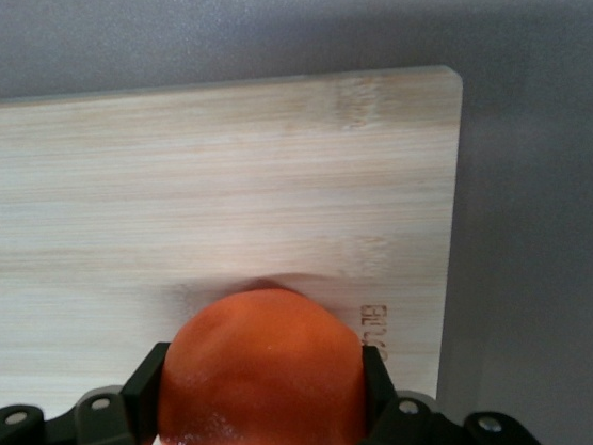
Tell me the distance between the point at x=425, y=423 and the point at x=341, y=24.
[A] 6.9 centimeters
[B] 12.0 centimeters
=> [B]
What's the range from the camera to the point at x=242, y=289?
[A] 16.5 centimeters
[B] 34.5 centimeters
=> [A]
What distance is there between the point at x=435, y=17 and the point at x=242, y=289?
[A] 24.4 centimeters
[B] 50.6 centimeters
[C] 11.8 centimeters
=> [C]
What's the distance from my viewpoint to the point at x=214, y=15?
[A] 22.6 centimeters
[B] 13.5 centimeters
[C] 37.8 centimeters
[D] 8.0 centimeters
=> [B]
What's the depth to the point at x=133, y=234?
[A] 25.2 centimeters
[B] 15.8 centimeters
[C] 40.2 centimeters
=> [B]
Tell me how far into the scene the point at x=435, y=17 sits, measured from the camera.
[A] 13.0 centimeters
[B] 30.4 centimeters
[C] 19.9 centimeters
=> [A]
